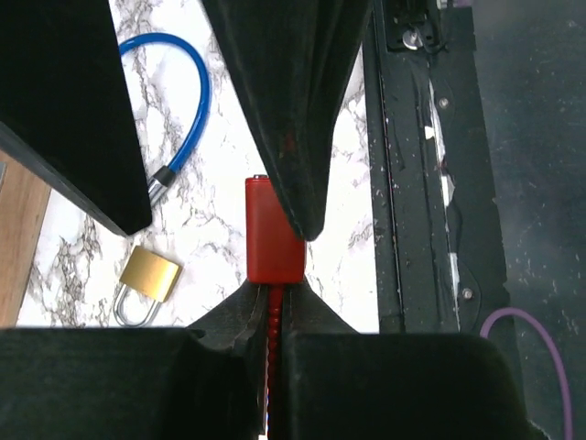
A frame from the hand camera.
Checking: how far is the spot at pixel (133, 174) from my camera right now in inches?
roughly 4.2in
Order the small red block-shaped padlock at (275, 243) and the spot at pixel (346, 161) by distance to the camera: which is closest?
the small red block-shaped padlock at (275, 243)
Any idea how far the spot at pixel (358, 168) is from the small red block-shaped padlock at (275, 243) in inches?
roughly 14.8in
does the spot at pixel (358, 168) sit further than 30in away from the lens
no
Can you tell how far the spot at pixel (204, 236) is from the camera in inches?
roughly 18.4in
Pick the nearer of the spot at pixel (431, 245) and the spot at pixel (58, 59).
the spot at pixel (58, 59)
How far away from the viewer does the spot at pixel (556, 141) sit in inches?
roughly 17.3in
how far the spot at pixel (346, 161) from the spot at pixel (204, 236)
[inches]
roughly 8.2in
